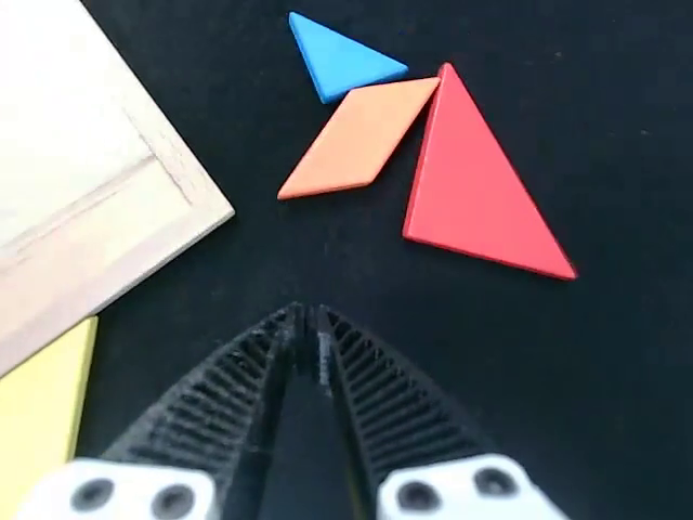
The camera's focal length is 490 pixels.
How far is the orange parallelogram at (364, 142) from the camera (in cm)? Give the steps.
Real span: about 2.5 cm
Opposite edges: (330, 118), (388, 159)
Apparent span = sqrt((388 - 330)^2 + (159 - 118)^2) = 71 px
Distance from the camera = focal length * real span / apparent span = 490 * 2.5 / 71 = 17.3 cm
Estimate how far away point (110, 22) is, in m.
0.172
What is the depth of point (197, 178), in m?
0.172
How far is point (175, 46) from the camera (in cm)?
17.4
